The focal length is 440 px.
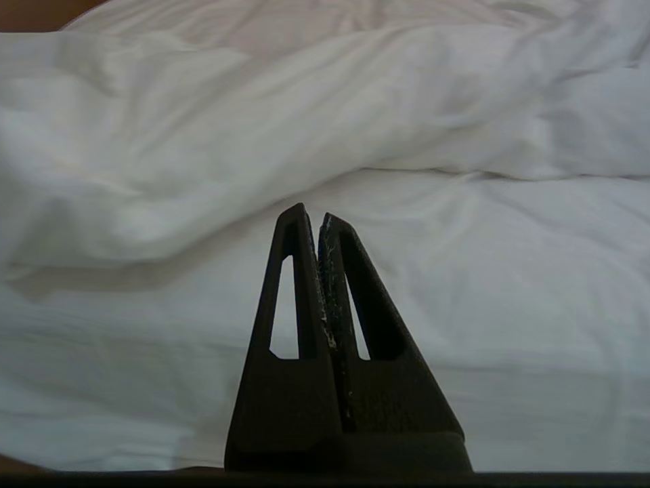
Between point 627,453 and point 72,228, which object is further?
point 627,453

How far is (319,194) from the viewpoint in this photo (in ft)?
1.798

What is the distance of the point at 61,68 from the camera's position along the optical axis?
1.458 ft

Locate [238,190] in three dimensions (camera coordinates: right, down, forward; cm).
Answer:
(-7.8, -4.7, 38.8)

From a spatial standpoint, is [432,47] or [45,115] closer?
[45,115]

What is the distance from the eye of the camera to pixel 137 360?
45.9cm

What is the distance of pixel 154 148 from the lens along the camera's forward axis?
36.2cm

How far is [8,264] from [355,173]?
1.320 feet

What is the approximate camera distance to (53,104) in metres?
0.374

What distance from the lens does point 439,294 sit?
0.458m

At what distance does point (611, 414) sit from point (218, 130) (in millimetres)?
474

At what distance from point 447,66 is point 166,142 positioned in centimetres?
34.1

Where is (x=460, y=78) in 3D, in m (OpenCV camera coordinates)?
(0.157, -0.192, 0.528)

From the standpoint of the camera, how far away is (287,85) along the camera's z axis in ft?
1.435

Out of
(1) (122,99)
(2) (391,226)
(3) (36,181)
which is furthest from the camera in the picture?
(2) (391,226)

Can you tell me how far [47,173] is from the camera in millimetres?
310

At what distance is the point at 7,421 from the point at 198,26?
815 millimetres

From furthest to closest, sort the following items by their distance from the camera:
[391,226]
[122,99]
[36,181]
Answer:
1. [391,226]
2. [122,99]
3. [36,181]

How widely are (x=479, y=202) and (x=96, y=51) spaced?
1.570 feet

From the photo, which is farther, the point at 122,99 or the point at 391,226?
the point at 391,226

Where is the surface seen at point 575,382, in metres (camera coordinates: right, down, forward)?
(0.243, 0.135, 0.448)

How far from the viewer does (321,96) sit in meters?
0.446

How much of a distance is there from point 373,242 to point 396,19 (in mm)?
759
